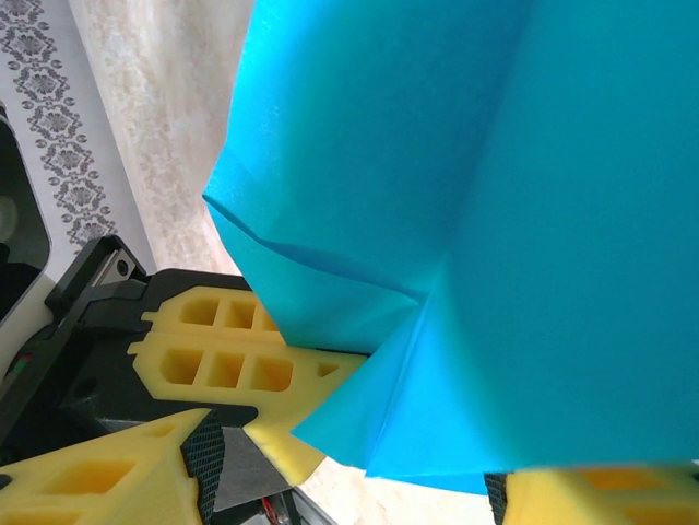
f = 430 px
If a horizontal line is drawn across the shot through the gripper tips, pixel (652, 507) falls below it.
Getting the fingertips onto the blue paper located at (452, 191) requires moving 1.9 centimetres to the right, 5.0 centimetres up and 1.1 centimetres forward.
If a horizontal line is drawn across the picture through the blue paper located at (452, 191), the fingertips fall below it.
